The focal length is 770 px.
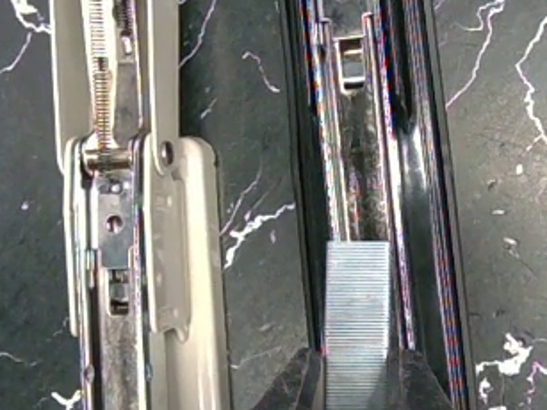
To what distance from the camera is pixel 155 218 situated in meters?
0.183

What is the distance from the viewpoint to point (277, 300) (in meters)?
0.201

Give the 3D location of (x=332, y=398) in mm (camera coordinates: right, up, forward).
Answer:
(11, -37, 146)

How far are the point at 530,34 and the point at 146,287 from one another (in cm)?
11.0

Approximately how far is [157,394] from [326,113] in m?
0.076

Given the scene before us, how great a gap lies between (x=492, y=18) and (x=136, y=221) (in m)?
0.098

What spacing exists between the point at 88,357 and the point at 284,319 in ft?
0.158

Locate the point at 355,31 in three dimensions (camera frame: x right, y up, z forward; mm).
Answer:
(18, 37, 169)

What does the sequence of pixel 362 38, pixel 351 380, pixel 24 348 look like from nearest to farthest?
pixel 351 380 < pixel 362 38 < pixel 24 348

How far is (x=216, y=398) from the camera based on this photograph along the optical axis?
0.647ft

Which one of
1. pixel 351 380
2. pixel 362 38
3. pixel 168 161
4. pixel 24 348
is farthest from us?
pixel 24 348

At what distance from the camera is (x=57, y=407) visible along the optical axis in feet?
0.709

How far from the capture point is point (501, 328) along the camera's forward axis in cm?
18.6

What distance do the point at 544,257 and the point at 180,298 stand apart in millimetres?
90

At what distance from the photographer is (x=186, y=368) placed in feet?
0.635

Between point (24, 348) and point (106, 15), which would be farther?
point (24, 348)

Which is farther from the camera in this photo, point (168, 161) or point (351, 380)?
point (168, 161)

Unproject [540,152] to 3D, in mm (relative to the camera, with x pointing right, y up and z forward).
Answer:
(66, 13, 185)

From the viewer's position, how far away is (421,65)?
16.8 cm

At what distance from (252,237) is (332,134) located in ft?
0.148

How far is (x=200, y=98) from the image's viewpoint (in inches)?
8.19

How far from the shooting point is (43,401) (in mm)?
217
